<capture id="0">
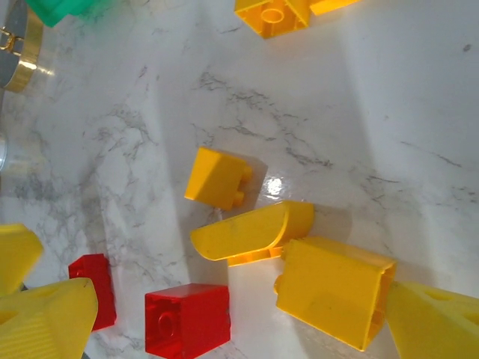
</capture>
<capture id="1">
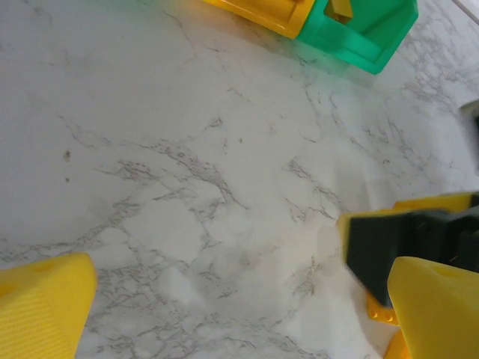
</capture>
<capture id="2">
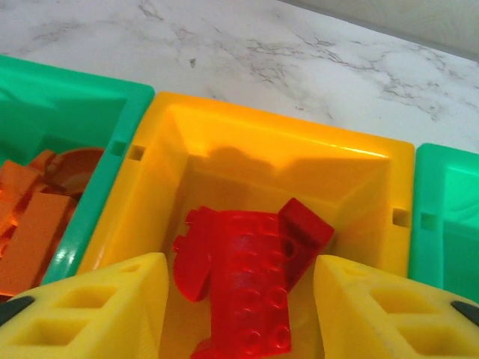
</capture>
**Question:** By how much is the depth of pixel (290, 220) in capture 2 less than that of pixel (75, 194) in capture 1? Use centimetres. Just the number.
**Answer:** 2.7

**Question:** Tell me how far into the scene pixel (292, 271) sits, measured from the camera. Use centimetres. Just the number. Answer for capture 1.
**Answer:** 26.0

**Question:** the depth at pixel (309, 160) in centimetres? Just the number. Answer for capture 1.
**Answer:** 29.6

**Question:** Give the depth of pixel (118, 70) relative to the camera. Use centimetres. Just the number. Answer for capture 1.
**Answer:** 22.1

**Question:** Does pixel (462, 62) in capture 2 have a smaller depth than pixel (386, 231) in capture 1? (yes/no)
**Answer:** no

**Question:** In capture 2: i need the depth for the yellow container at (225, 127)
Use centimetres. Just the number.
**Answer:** 13.8

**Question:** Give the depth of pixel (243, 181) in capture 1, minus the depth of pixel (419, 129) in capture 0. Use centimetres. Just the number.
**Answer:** 12.4

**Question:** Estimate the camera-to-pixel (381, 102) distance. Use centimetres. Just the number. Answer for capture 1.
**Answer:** 37.6

